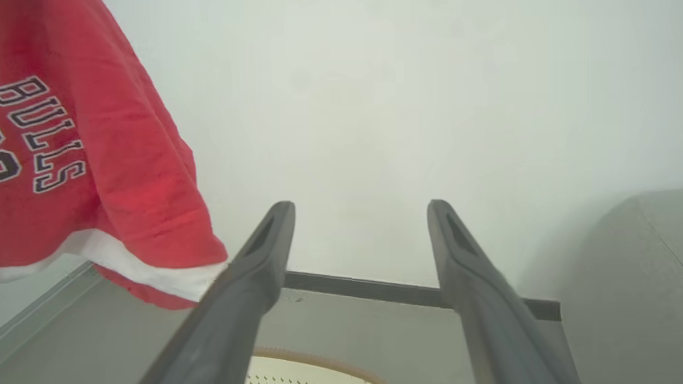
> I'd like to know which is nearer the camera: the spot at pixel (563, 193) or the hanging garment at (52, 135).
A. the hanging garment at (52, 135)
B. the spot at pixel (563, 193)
A
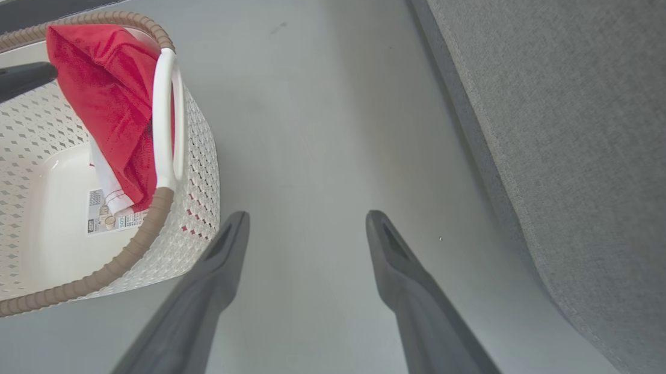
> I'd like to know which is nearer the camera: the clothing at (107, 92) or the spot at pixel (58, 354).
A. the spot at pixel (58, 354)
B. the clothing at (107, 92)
B
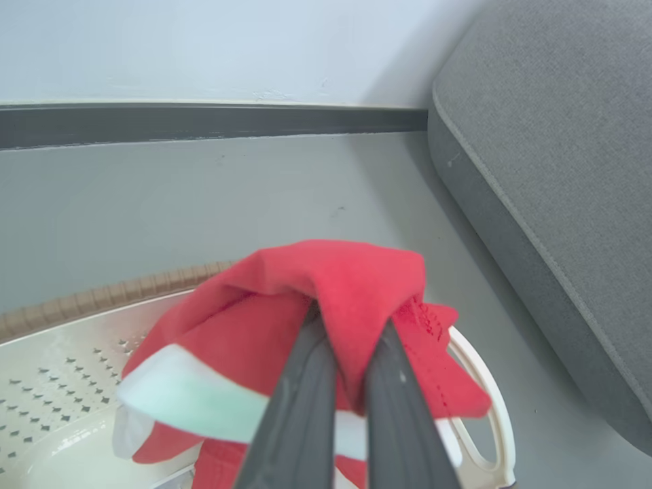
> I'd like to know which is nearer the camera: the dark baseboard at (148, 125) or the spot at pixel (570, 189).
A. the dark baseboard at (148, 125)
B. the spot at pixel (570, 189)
B
